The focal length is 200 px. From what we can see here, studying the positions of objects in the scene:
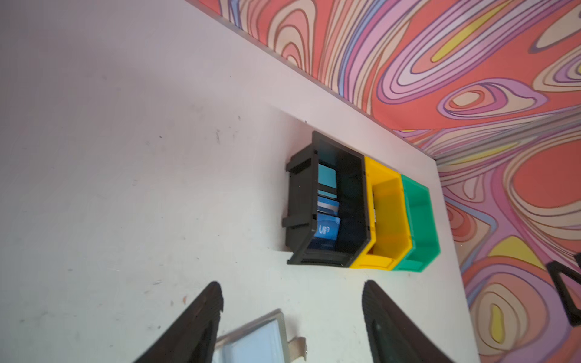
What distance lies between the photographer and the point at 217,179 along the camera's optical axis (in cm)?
28.5

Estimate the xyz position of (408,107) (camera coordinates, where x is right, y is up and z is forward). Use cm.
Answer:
(34.0, 19.4, 59.5)

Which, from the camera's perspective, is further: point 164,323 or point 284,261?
point 284,261

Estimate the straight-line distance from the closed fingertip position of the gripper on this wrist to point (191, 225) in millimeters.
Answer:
201

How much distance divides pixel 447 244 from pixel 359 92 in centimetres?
53.6

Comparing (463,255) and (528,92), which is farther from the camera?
(463,255)

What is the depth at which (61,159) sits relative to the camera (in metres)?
0.202

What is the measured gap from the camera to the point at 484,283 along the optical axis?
2.120ft

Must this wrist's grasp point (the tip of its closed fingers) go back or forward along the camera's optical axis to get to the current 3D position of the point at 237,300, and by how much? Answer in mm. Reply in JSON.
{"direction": "forward", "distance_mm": 164}

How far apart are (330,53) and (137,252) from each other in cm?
48.2

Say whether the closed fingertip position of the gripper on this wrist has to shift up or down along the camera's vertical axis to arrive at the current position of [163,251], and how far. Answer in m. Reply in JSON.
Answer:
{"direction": "down", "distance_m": 0.026}

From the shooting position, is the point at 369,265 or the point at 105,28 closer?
the point at 105,28

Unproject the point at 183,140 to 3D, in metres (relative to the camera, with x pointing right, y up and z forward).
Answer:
(-0.146, 0.048, 0.273)

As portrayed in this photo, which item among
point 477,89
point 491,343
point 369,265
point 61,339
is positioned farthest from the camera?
point 491,343

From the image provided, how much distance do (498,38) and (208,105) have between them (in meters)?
0.594

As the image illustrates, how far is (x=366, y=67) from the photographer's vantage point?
0.486m

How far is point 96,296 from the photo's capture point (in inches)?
7.54

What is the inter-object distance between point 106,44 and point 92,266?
244 mm

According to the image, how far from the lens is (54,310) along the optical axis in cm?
17.6

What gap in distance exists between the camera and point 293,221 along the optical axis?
11.67 inches

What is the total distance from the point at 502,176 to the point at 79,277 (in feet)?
3.335

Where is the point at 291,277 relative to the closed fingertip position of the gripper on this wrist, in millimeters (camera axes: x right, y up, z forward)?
(0, -90, 215)

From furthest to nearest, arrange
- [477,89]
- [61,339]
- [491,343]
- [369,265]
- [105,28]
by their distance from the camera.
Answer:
[491,343]
[477,89]
[369,265]
[105,28]
[61,339]

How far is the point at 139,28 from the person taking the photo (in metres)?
0.280

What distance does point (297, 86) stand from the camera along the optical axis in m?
0.434

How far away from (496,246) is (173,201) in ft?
2.962

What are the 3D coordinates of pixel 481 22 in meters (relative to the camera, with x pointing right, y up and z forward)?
(0.370, 0.286, 0.397)
